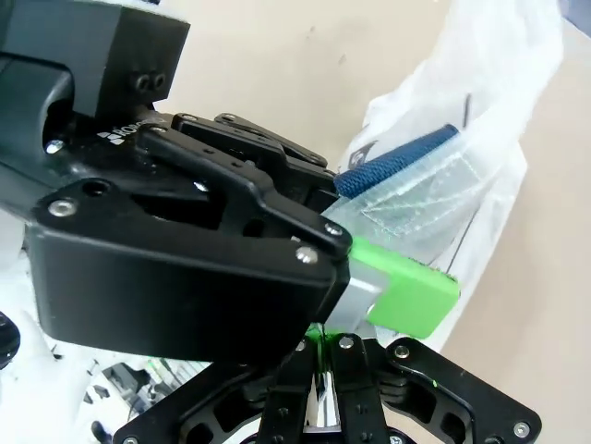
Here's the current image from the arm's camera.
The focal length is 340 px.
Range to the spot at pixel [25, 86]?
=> ~6.6 cm.
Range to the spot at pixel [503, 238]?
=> ~30.2 cm.
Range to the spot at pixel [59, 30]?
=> ~6.4 cm.
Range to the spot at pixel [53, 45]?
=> ~6.5 cm.
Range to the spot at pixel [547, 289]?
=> ~27.9 cm.
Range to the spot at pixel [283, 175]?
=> ~13.5 cm.
